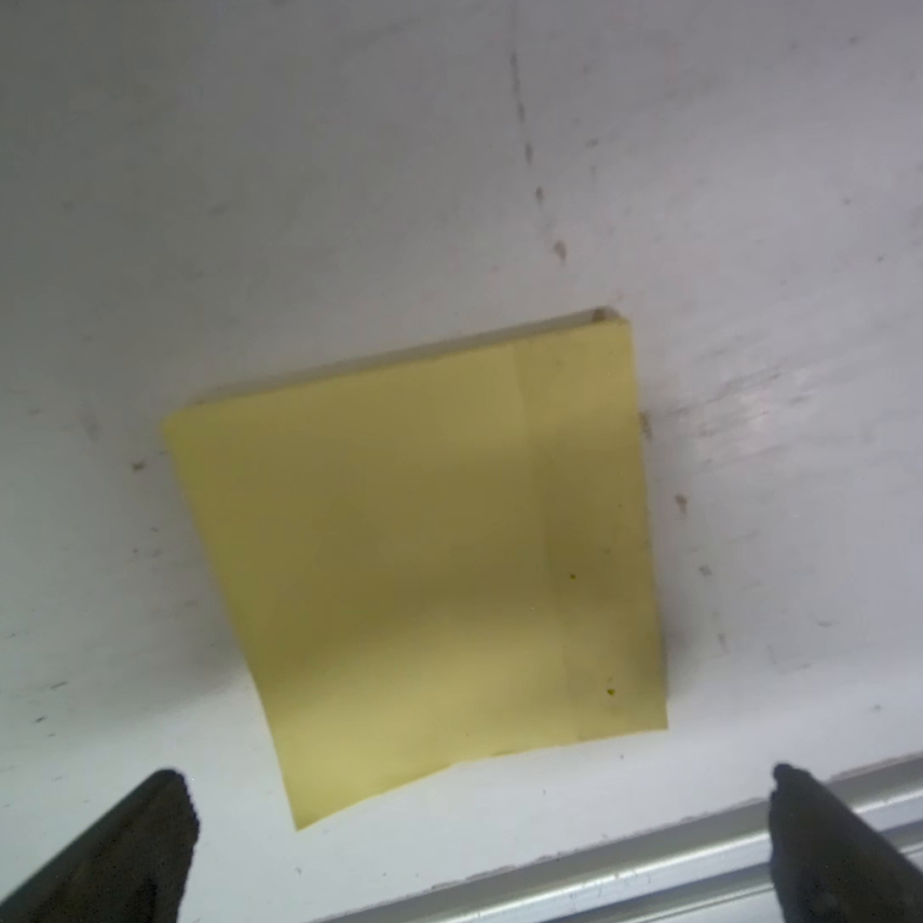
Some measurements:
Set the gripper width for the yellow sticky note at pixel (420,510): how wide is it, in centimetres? roughly 8.1 centimeters
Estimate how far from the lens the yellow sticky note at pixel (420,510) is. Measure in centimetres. The depth is 10.3 centimeters.
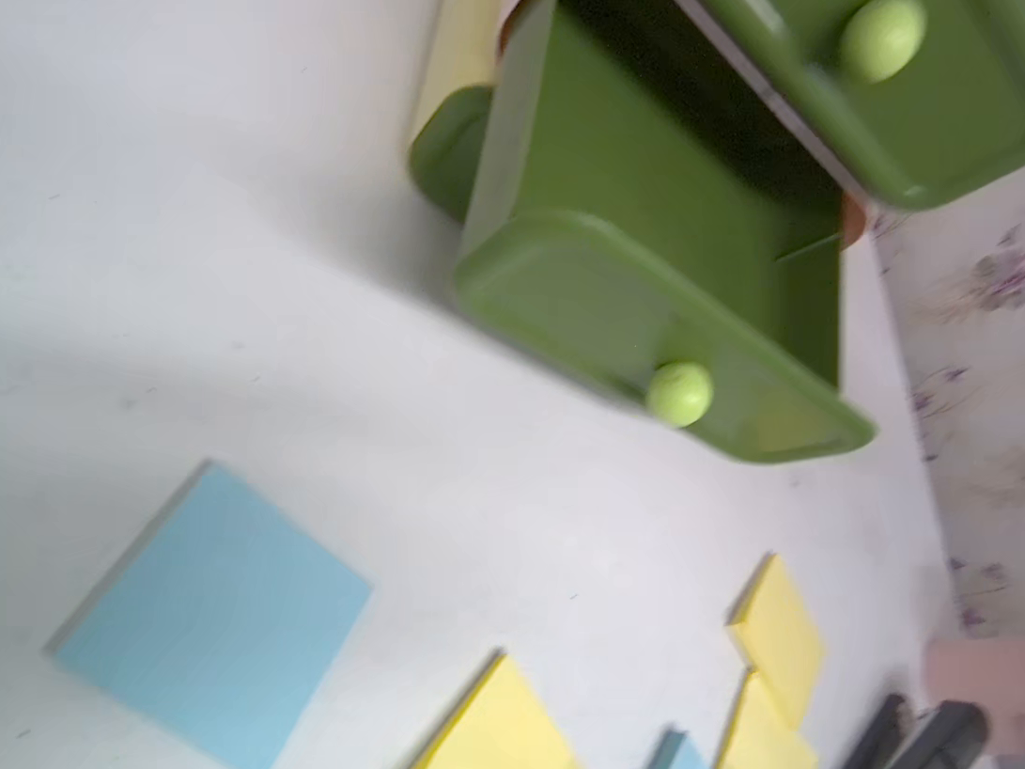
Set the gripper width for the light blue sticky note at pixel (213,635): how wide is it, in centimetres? roughly 7.6 centimeters
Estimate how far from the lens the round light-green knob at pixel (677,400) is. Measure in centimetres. The depth is 23.7 centimeters.
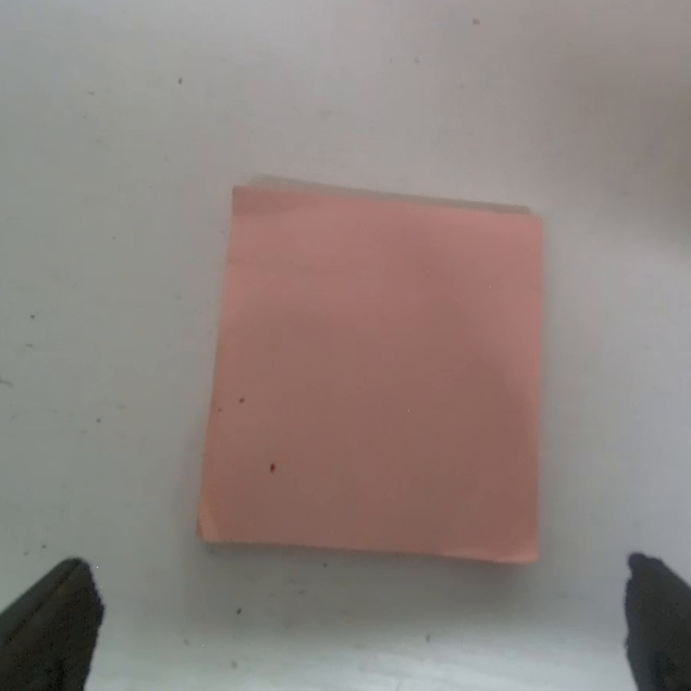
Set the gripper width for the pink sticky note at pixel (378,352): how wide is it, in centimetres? roughly 7.6 centimeters
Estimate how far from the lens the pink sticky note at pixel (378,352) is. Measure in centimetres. The depth is 12.3 centimeters.
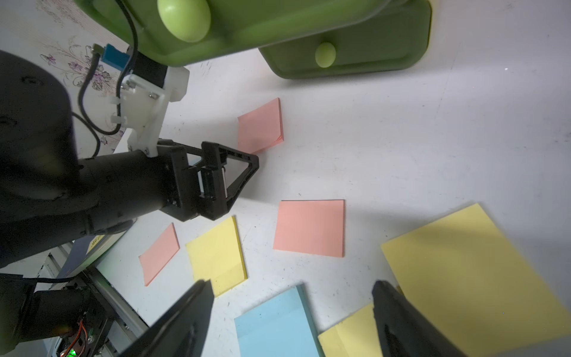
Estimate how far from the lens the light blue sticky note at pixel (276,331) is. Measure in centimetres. The depth is 18.3 centimeters.
